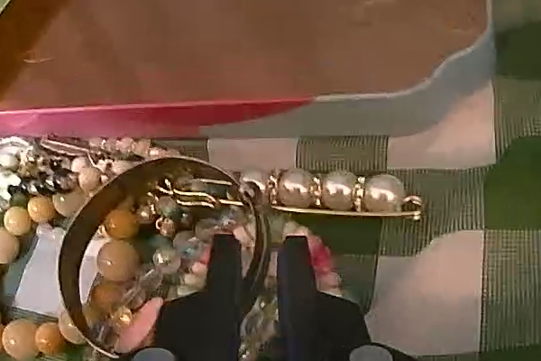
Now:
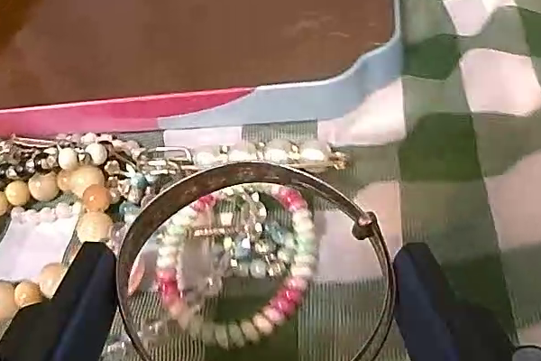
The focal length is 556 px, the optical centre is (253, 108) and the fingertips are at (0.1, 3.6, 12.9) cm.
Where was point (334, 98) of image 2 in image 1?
[411, 108]
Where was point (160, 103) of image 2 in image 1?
[206, 109]
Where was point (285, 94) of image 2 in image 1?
[350, 105]
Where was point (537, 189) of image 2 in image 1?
out of view
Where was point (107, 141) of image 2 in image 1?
[141, 153]
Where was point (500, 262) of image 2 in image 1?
out of view
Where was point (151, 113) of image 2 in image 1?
[195, 119]
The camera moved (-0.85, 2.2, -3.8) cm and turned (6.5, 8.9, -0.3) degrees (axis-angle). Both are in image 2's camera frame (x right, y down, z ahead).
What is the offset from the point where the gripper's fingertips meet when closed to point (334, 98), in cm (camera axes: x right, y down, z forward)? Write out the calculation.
In image 1: (411, 108)
Lens distortion: small
With the camera's turn undone = (411, 108) rotated by (-6.5, -8.9, 0.3) degrees = (321, 171)
Parallax in y = 171 - 98 = 73 px
Pixels from centre = 171 - 108 = 63 px
Depth = (focal length * move down - pixels from centre * move ahead) / parallax = (556 * 2.2 - 63 * (-3.8)) / 73 = (1223.2 - (-239.4)) / 73 = 1462.6 / 73 = 20.0 cm
Right of the camera = (x - centre x) * depth / focal length = (334 - 253) * 20.0 / 556 = 2.9 cm
Down from the camera = (y - centre y) * depth / focal length = (98 - 108) * 20.0 / 556 = -0.4 cm
Offset = (right, down, depth) - fingertips = (2.9, -0.4, 20.0) - (0.1, 3.6, 12.9) = (2.8, -4.0, 7.1) cm
Between the fingers? no
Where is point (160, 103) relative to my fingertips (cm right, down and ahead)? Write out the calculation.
In image 1: (206, 109)
Lens distortion: small
With the camera's turn undone = (206, 109) rotated by (-6.5, -8.9, 0.3) degrees = (116, 173)
Parallax in y = 173 - 103 = 70 px
Pixels from centre = 173 - 108 = 65 px
Depth = (focal length * move down - pixels from centre * move ahead) / parallax = (556 * 2.2 - 65 * (-3.8)) / 70 = (1223.2 - (-247)) / 70 = 1470.2 / 70 = 21.0 cm
Right of the camera = (x - centre x) * depth / focal length = (160 - 253) * 21.0 / 556 = -3.5 cm
Down from the camera = (y - centre y) * depth / focal length = (103 - 108) * 21.0 / 556 = -0.2 cm
Offset = (right, down, depth) - fingertips = (-3.5, -0.2, 21.0) - (0.1, 3.6, 12.9) = (-3.6, -3.8, 8.1) cm
Between the fingers? no
